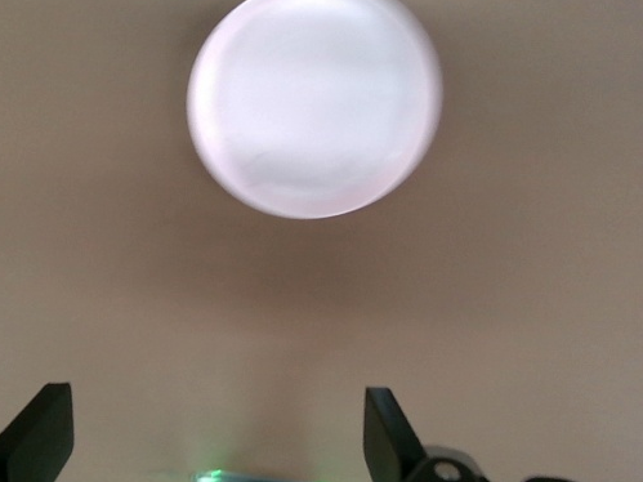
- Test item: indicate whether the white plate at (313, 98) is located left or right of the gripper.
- right
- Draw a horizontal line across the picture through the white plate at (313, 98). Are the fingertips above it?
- no
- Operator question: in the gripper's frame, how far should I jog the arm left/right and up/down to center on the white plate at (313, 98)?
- right 5.9 centimetres / up 12.6 centimetres
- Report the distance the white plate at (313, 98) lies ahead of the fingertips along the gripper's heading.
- ~24.8 centimetres
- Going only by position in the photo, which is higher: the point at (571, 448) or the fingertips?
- the fingertips
